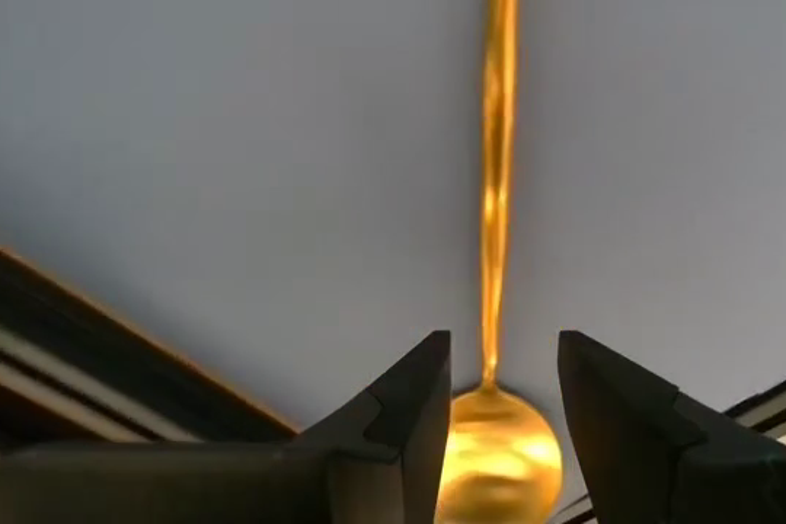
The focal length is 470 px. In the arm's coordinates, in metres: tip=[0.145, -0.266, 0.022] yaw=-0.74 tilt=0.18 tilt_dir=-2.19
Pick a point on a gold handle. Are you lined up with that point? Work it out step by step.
Gold handle: at (499, 95)
Spot straight below the gripper: (494, 290)
Offset right in the image ≈ -0.001 m
Offset up in the image ≈ 0.052 m
Image right, in the arm's axes = (cos(yaw), sin(yaw)) = (cos(-0.74), sin(-0.74)) = (0.738, -0.674)
Image up, in the arm's axes = (-sin(yaw), cos(yaw)) = (0.674, 0.738)
Move = offset right × image right + offset up × image up = -0.001 × (0.738, -0.674) + 0.052 × (0.674, 0.738) = (0.034, 0.039) m
Target = tip + move = (0.145, -0.266) + (0.034, 0.039) = (0.179, -0.227) m
Length of the move = √(0.034² + 0.039²) = 0.052 m
Lined up (within 0.02 m)? 0.052 ≥ 0.02, so no
